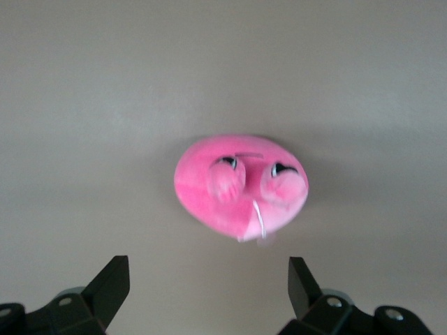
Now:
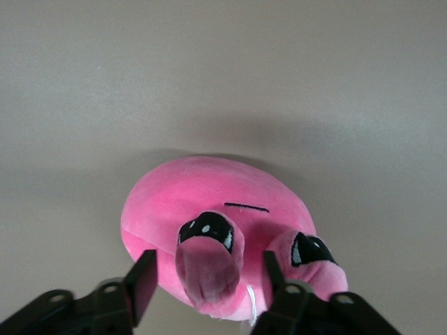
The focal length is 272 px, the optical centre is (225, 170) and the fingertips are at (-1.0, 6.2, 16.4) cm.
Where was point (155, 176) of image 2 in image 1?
[192, 148]
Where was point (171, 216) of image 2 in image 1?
[203, 165]
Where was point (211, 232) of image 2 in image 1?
[224, 162]
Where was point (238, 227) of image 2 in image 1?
[242, 165]
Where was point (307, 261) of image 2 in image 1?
[279, 172]
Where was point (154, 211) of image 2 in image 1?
[193, 165]
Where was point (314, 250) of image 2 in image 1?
[283, 169]
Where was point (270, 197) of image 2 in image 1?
[265, 149]
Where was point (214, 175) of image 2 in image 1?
[228, 140]
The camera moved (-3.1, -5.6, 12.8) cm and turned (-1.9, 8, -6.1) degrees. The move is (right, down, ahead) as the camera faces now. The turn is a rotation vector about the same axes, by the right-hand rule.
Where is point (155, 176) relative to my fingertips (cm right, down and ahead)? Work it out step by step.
Match in image 1: (192, 148)
Lens distortion: small
Without the rotation = (192, 148) rotated by (1.9, -8, 6.1) degrees = (156, 133)
Disparity in y = 133 - 176 = -43 px
Pixels from centre = 133 - 170 = -37 px
Depth = (focal length * move down - pixels from centre * move ahead) / disparity = (272 * (-5.6) - (-37) * 12.8) / (-43) = (-1523.2 - (-473.6)) / (-43) = -1049.6 / (-43) = 24.4 cm
Right of the camera = (x - centre x) * depth / focal length = (155 - 225) * 24.4 / 272 = -6.3 cm
Down from the camera = (y - centre y) * depth / focal length = (176 - 170) * 24.4 / 272 = 0.5 cm
From the fingertips = (right, down, depth) - fingertips = (-6.3, 0.5, 24.4) - (-1.0, 6.2, 16.4) = (-5.3, -5.7, 8.0) cm
Between the fingers? no
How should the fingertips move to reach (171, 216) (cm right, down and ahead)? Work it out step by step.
Match in image 1: (203, 165)
Lens distortion: small
Without the rotation = (203, 165) rotated by (1.9, -8, 6.1) degrees = (165, 151)
Disparity in y = 151 - 216 = -65 px
Pixels from centre = 151 - 170 = -19 px
Depth = (focal length * move down - pixels from centre * move ahead) / disparity = (272 * (-5.6) - (-19) * 12.8) / (-65) = (-1523.2 - (-243.2)) / (-65) = -1280 / (-65) = 19.7 cm
Right of the camera = (x - centre x) * depth / focal length = (171 - 225) * 19.7 / 272 = -3.9 cm
Down from the camera = (y - centre y) * depth / focal length = (216 - 170) * 19.7 / 272 = 3.3 cm
From the fingertips = (right, down, depth) - fingertips = (-3.9, 3.3, 19.7) - (-1.0, 6.2, 16.4) = (-2.9, -2.9, 3.3) cm
Between the fingers? no
